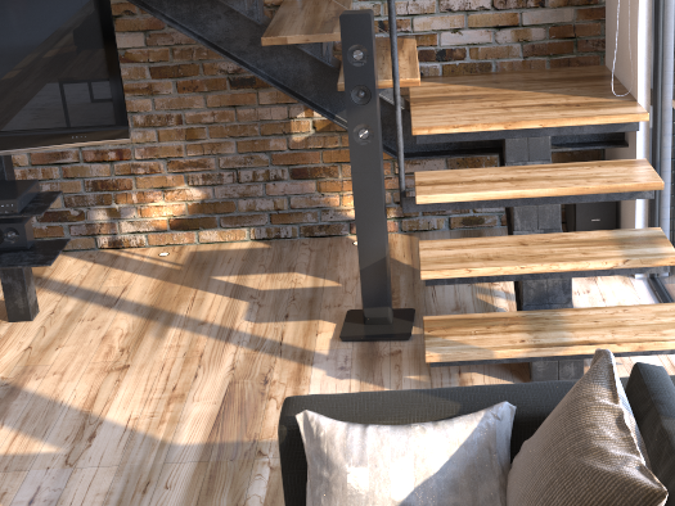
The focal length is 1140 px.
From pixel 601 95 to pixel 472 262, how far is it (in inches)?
41.3

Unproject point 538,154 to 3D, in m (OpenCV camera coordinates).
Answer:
(0.77, -0.38, 4.34)

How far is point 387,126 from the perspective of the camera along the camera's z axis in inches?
185

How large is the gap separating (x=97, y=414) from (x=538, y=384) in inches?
71.9

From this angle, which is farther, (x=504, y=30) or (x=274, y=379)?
(x=504, y=30)

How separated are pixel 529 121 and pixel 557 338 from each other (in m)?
0.91

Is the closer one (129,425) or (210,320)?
(129,425)

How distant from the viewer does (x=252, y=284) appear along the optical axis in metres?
4.88

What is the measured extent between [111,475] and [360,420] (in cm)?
127

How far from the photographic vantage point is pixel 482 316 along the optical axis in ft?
12.9

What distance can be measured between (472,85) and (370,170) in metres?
0.95

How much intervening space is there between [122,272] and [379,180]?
5.09 ft

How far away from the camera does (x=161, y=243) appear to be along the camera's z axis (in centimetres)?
541

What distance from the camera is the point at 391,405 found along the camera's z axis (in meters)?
2.56

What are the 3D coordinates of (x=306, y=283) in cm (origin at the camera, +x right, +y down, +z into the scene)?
(-13, 13, 485)

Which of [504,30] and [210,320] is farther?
[504,30]

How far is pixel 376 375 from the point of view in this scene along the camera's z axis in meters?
3.99

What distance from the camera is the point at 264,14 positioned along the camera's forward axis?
4632 mm

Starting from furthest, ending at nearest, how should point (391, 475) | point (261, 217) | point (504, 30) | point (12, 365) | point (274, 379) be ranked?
point (261, 217)
point (504, 30)
point (12, 365)
point (274, 379)
point (391, 475)

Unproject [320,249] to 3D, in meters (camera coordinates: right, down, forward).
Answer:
(-0.08, -0.01, 5.22)

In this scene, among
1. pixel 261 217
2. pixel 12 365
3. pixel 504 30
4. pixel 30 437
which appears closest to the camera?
pixel 30 437

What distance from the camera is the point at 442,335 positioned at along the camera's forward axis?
382 centimetres

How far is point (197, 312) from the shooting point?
183 inches
